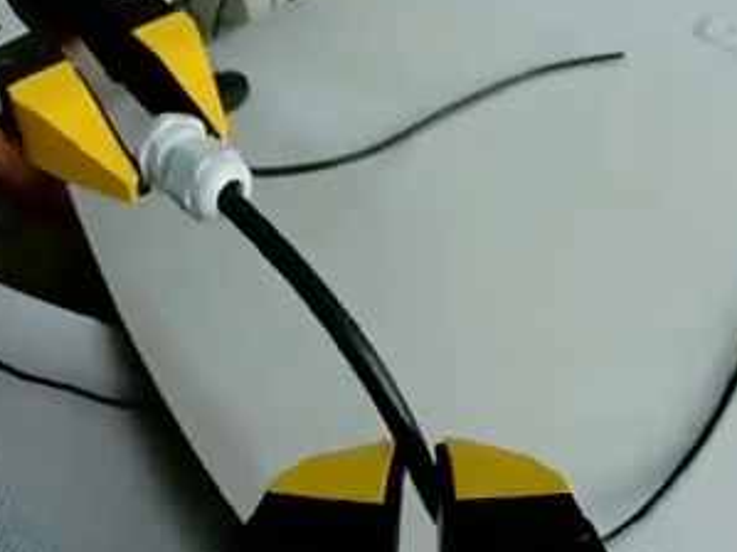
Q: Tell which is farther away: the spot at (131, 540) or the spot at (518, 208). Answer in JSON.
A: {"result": "spot at (518, 208)"}
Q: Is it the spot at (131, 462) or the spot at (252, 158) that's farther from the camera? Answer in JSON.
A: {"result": "spot at (252, 158)"}
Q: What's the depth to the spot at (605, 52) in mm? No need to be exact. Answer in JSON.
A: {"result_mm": 426}
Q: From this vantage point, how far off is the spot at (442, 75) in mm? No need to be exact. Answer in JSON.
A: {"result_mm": 448}
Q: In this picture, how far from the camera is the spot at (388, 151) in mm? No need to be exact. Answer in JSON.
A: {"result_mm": 400}
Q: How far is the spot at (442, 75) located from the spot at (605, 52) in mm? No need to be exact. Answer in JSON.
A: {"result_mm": 161}
